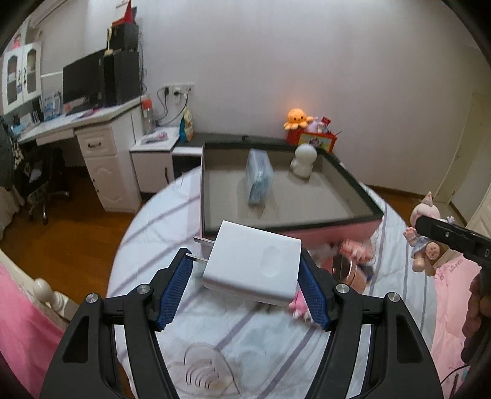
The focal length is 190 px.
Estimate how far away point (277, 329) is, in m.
0.161
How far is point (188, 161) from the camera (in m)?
1.127
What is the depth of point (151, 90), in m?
1.100
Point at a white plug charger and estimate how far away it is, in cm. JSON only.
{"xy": [253, 264], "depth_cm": 9.3}
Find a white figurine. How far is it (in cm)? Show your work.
Position in the image: (304, 160)
Endpoints: (293, 157), (313, 164)
Size in pixels = sqrt((313 - 293)**2 + (164 - 157)**2) = 21 px
Physical size ~ 4.4 cm
Distance from the camera = focal length * physical size / size in pixels = 190 * 4.4 / 21 = 39.8 cm
